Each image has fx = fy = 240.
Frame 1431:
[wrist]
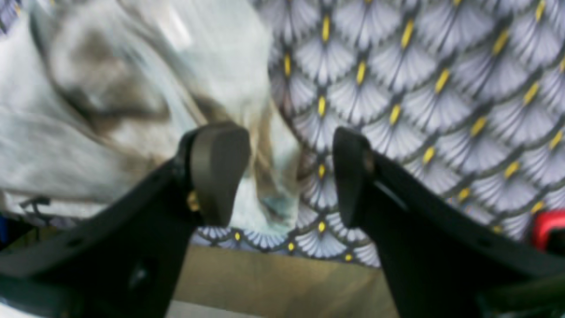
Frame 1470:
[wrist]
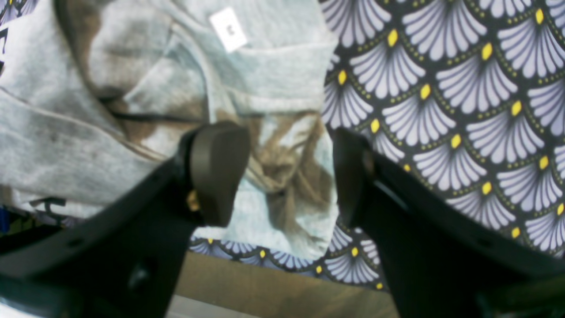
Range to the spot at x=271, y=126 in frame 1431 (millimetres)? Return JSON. {"answer_mm": 145}
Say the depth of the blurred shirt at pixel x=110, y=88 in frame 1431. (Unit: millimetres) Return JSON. {"answer_mm": 148}
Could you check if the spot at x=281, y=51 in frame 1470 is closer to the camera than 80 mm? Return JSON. {"answer": false}
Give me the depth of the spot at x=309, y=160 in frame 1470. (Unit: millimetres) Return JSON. {"answer_mm": 137}
